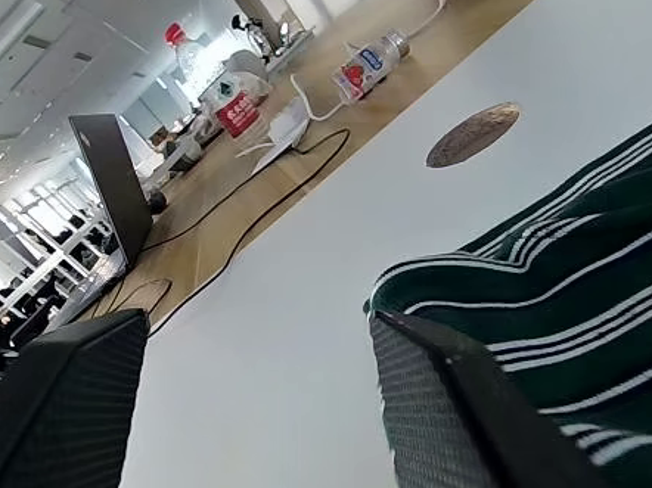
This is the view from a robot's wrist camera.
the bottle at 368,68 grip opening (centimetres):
4.2
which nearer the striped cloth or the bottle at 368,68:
striped cloth
